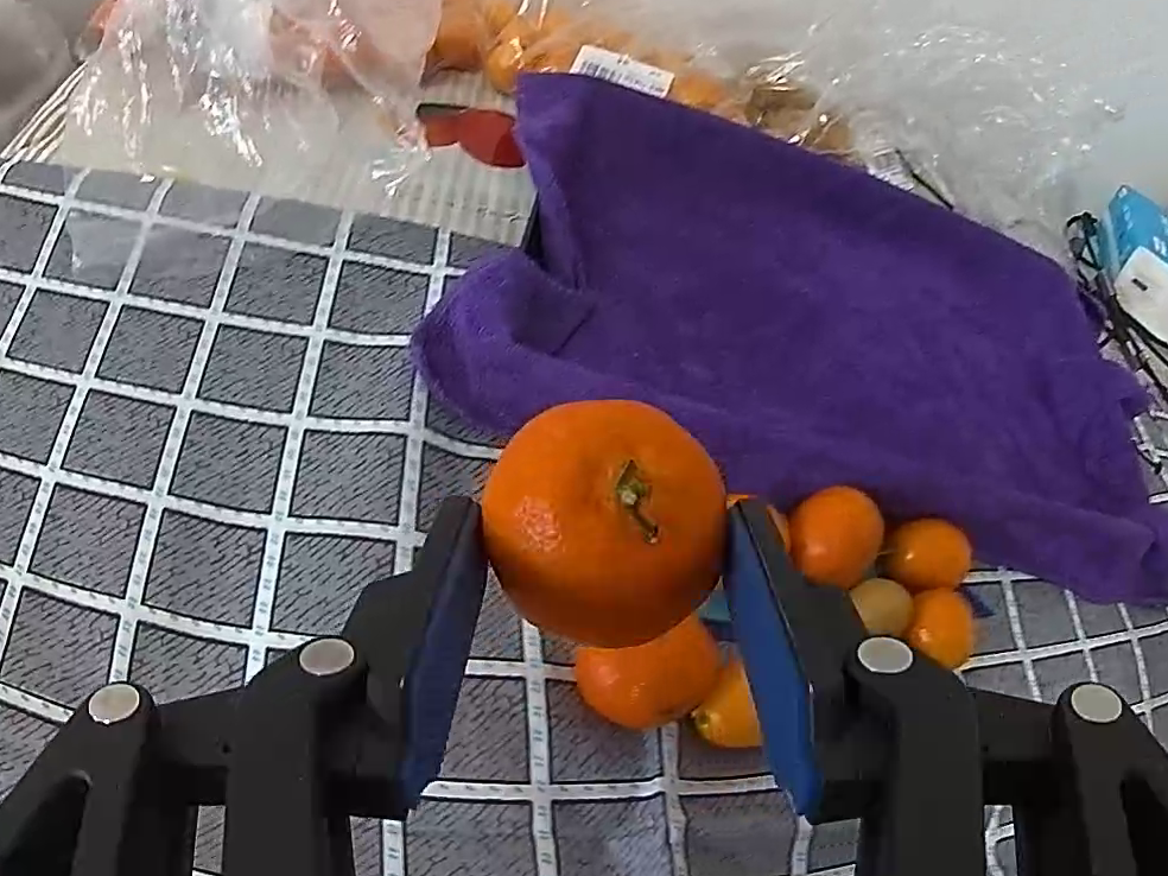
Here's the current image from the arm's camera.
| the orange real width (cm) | 4 |
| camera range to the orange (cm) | 10 |
